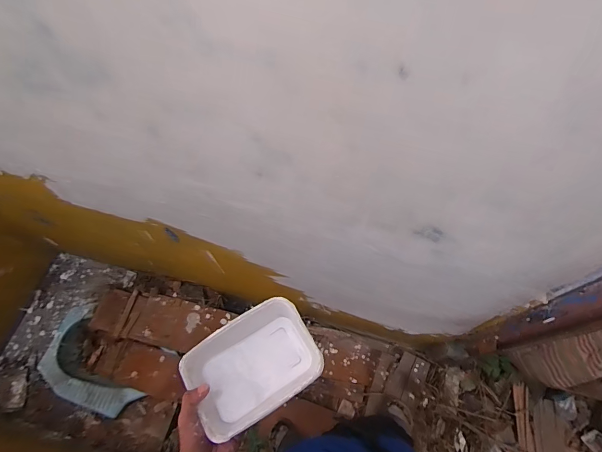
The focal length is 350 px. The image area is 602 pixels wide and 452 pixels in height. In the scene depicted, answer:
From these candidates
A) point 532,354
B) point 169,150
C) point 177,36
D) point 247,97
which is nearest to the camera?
point 177,36

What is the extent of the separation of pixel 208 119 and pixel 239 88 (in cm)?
10.1

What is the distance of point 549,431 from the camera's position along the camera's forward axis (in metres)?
1.37

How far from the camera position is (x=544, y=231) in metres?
0.54

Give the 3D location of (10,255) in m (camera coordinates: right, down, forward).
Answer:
(-1.026, 0.104, 1.273)

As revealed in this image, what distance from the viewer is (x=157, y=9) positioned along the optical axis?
1.245 ft

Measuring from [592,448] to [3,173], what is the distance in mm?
2196

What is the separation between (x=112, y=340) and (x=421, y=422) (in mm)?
1195

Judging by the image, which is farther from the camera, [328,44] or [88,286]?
[88,286]

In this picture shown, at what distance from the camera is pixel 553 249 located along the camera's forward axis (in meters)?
0.58

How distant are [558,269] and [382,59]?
53.4 centimetres

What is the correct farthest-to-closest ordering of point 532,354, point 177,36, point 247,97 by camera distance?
1. point 532,354
2. point 247,97
3. point 177,36

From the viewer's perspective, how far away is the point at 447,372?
53.07 inches

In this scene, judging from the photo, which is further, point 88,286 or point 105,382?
point 88,286

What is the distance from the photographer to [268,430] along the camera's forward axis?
126.9 cm

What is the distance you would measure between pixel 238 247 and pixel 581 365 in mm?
1219

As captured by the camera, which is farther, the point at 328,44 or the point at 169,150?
the point at 169,150

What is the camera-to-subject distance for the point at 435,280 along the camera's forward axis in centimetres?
81.6

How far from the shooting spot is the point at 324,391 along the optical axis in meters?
1.34

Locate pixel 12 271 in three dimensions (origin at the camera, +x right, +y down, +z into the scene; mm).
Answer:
(-1058, 166, 1321)

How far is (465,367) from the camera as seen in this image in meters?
1.36

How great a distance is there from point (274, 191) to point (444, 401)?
1122 millimetres

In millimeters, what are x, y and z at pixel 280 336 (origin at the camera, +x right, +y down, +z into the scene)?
(-29, 165, 527)
